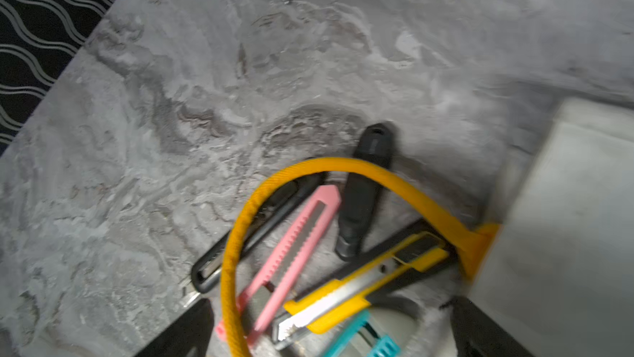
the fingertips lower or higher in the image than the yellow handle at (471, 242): lower
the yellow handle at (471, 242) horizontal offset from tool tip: right 0.082 m
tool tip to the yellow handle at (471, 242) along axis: 0.053 m
